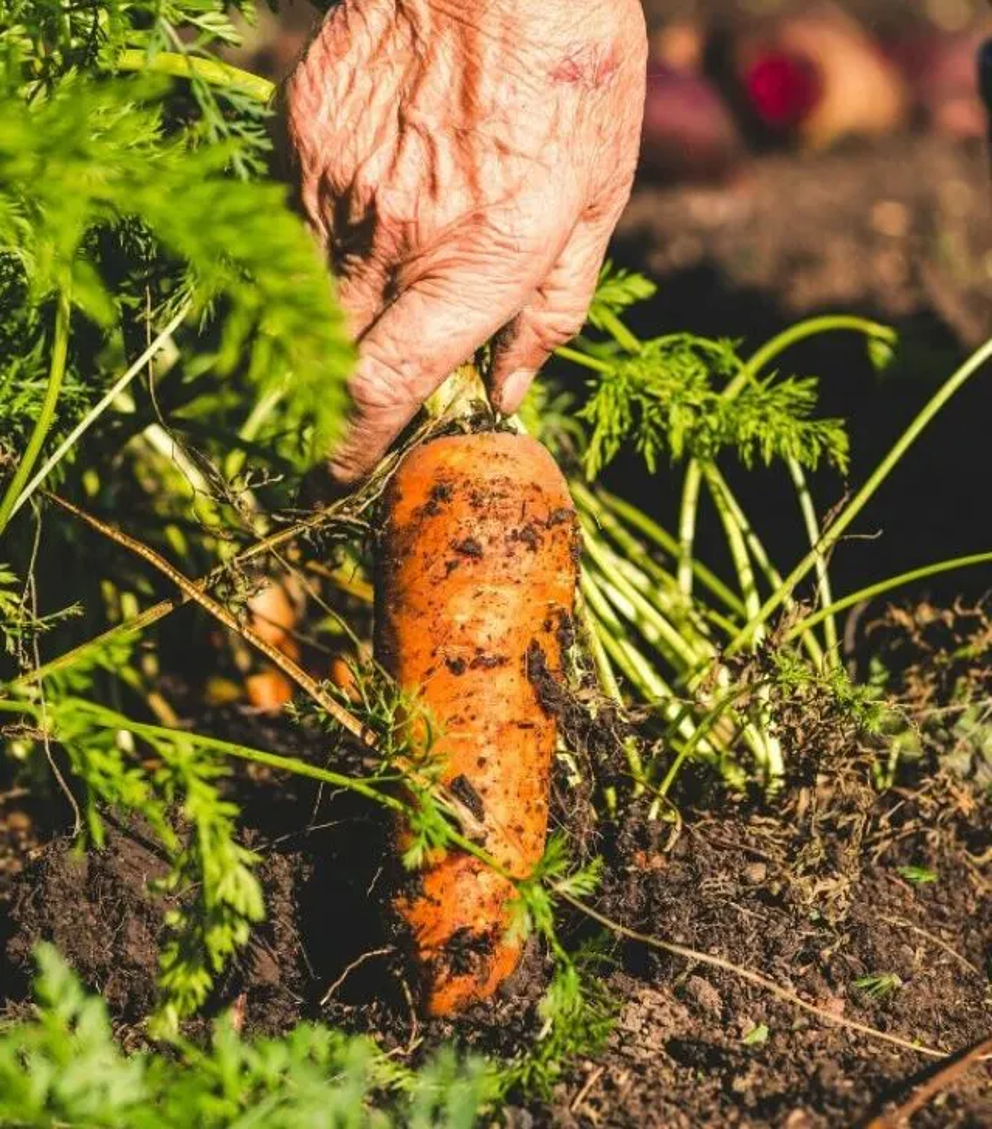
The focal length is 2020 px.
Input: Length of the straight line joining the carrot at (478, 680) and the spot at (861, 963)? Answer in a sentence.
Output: The straight-line distance between the carrot at (478, 680) and the spot at (861, 963) is 4.9 inches.
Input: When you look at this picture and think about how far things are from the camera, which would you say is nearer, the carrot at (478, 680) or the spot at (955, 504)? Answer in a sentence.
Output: Comparing the carrot at (478, 680) with the spot at (955, 504), the nearer to the camera is the carrot at (478, 680).
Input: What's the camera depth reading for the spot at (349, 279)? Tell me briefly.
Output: The scene depth at the spot at (349, 279) is 20.8 inches.
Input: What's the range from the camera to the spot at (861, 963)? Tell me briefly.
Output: The scene depth at the spot at (861, 963) is 20.8 inches.
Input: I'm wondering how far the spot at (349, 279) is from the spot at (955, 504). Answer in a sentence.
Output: Measured point to point, the spot at (955, 504) and the spot at (349, 279) are 11.0 inches apart.
